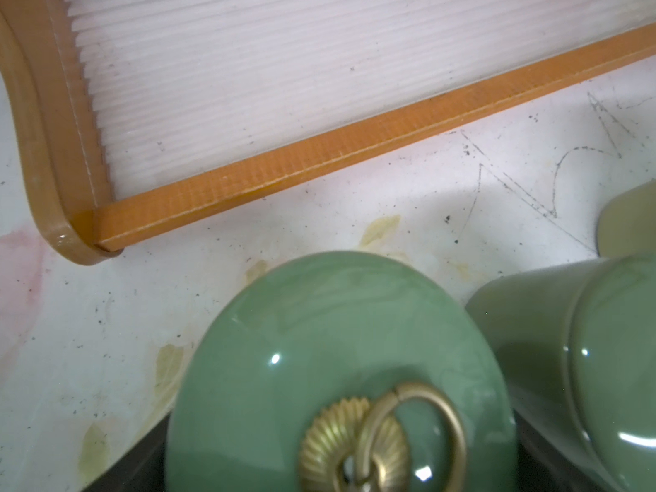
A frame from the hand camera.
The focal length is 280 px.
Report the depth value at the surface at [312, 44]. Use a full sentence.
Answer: The distance from the camera to the surface at [312, 44] is 0.182 m.
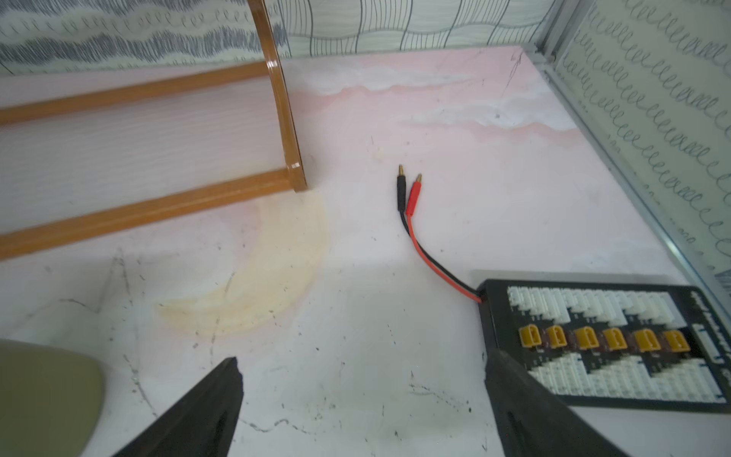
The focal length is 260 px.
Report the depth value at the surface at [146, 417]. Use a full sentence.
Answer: The distance from the camera to the surface at [146, 417] is 0.157 m.
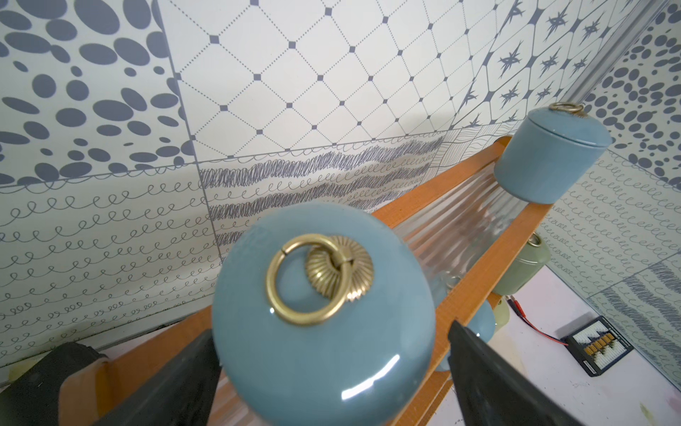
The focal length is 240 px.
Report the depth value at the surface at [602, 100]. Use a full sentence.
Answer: The distance from the camera to the surface at [602, 100] is 0.543 m.
